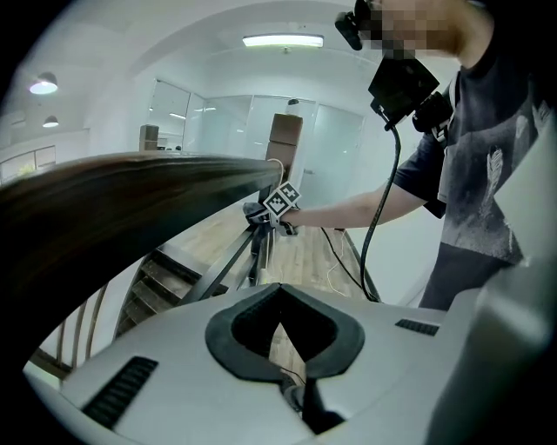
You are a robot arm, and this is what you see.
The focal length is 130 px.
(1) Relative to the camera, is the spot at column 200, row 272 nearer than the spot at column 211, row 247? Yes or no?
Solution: Yes
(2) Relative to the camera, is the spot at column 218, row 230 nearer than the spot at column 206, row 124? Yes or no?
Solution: Yes
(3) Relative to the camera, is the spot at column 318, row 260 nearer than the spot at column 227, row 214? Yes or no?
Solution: Yes
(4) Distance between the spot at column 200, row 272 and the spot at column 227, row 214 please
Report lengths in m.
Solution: 1.42
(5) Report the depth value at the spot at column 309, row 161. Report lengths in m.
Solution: 2.25
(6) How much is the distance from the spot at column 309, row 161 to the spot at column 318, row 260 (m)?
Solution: 1.73
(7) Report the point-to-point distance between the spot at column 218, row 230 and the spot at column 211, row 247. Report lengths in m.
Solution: 0.39
